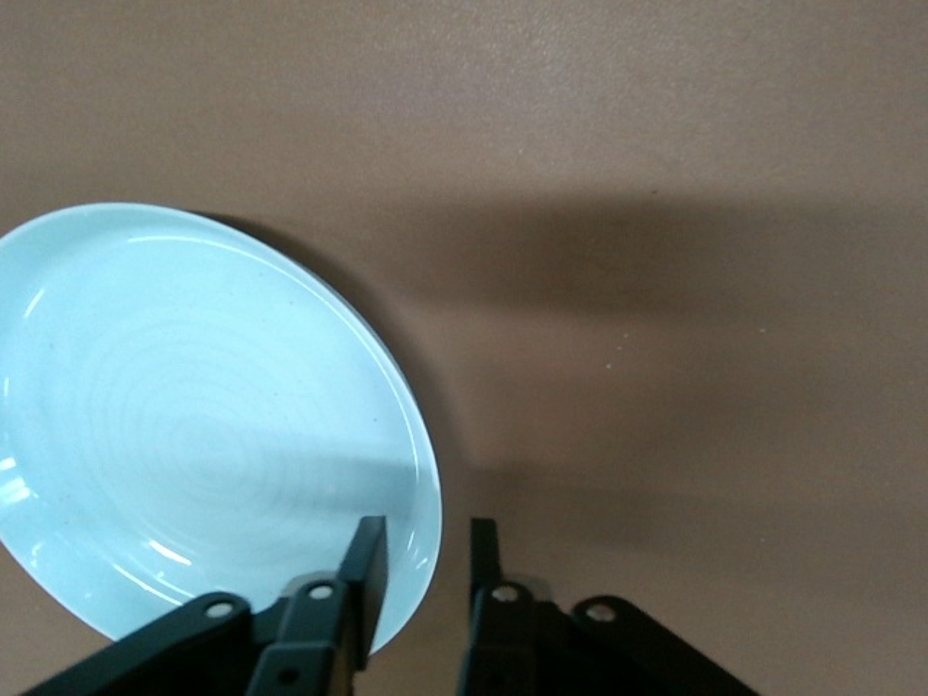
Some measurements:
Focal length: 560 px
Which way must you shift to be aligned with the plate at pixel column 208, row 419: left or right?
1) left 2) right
1)

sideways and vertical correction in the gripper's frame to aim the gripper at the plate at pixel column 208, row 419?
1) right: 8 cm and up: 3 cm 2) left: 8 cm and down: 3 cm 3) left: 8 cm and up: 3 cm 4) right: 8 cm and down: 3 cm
3)

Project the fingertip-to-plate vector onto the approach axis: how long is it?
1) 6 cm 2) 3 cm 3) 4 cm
3)

